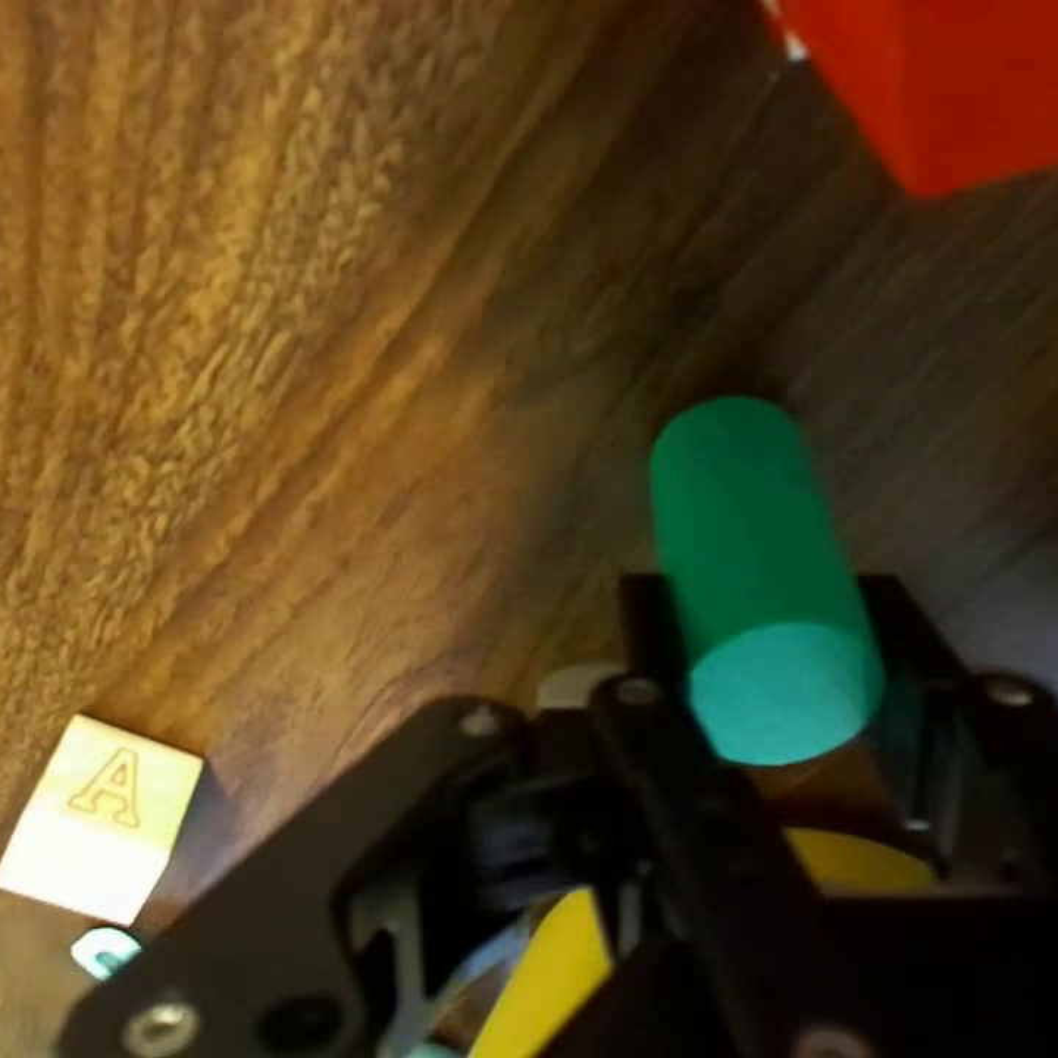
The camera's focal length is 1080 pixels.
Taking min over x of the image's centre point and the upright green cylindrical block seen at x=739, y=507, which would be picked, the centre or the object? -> the centre
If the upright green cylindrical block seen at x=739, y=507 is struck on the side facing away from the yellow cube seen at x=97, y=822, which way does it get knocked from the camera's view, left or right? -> left
